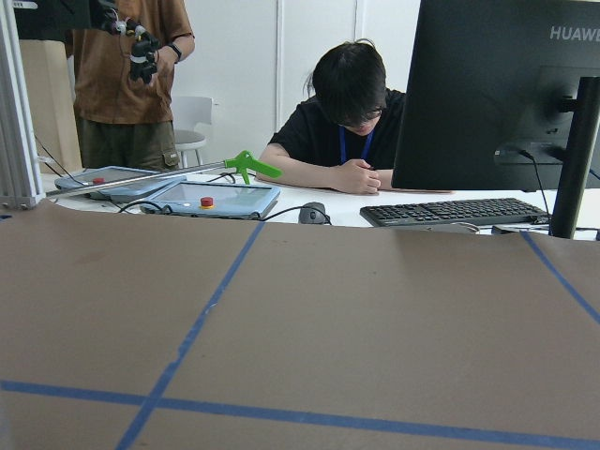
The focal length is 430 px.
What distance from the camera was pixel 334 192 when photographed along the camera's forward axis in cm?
122.3

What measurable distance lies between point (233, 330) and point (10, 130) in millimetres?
512

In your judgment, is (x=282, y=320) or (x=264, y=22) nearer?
(x=282, y=320)

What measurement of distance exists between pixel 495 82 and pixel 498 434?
576mm

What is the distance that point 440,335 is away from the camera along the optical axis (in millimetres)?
413

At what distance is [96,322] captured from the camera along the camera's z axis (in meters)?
0.418

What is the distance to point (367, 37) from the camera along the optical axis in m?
2.343

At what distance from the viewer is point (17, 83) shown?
0.642 metres

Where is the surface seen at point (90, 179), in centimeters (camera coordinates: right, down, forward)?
(-57.2, -12.0, 117.6)

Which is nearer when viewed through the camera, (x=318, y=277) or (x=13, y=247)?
(x=318, y=277)

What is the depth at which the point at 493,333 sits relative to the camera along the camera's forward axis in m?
0.419

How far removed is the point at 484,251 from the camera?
0.603 meters

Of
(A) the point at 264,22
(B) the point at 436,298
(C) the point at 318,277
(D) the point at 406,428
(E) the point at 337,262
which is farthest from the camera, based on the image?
(A) the point at 264,22

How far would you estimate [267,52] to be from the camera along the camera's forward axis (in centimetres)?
240.8

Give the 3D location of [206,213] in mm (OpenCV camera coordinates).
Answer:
(-207, -22, 949)

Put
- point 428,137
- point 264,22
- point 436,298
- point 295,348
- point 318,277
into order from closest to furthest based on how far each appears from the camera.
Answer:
point 295,348 → point 436,298 → point 318,277 → point 428,137 → point 264,22

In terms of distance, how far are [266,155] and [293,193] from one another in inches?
7.78

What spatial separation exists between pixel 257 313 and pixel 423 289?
19.5cm

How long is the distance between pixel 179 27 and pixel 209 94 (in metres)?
0.761

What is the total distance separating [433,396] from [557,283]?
0.283 meters

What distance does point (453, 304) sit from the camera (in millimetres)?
469

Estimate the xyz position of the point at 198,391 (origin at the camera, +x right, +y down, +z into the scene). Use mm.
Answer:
(-79, 130, 335)

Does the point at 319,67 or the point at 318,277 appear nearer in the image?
the point at 318,277
